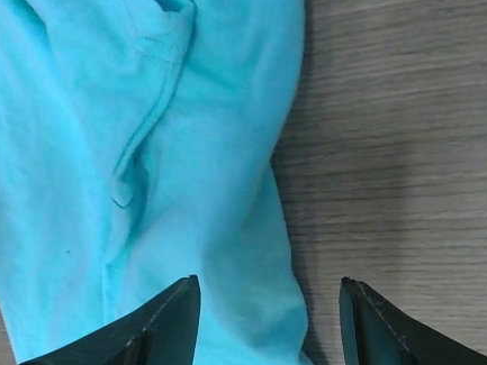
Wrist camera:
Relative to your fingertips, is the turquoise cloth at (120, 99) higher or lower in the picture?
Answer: higher
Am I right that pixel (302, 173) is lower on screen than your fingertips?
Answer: no
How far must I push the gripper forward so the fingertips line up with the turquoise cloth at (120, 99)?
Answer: 6 cm
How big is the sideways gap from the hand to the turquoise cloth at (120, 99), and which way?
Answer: 6 cm left
